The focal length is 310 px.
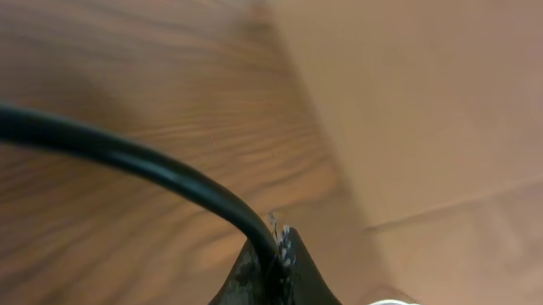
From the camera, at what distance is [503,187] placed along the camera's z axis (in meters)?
0.333

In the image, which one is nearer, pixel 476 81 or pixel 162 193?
pixel 162 193

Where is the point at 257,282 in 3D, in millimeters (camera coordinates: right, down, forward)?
(-3, 28, 68)

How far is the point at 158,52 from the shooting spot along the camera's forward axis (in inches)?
11.98

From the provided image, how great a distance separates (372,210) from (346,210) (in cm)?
3.8

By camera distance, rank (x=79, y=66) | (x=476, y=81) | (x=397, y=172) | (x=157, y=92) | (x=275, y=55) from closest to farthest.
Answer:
(x=79, y=66)
(x=157, y=92)
(x=476, y=81)
(x=397, y=172)
(x=275, y=55)

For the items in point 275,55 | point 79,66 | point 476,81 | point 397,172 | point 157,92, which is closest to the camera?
point 79,66

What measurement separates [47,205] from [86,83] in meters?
0.101

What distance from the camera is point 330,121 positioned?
0.453 meters

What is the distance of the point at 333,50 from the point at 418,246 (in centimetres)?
28.6

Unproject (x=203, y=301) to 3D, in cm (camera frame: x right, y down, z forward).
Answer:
(-5.2, 11.3, 23.4)

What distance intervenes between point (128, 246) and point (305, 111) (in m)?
0.311

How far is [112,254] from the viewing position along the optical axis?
0.205 meters

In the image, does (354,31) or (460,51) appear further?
(354,31)

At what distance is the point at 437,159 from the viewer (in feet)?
1.212

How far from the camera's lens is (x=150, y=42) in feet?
0.995

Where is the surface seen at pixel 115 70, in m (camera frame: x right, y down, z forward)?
(-0.135, -0.071, 0.263)

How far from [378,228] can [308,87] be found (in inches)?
8.91

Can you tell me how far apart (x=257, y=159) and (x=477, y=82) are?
0.254 meters

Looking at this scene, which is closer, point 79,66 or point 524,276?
point 79,66

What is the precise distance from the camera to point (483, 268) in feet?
1.167

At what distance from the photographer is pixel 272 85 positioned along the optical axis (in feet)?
1.386

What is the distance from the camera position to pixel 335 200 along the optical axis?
0.414 m
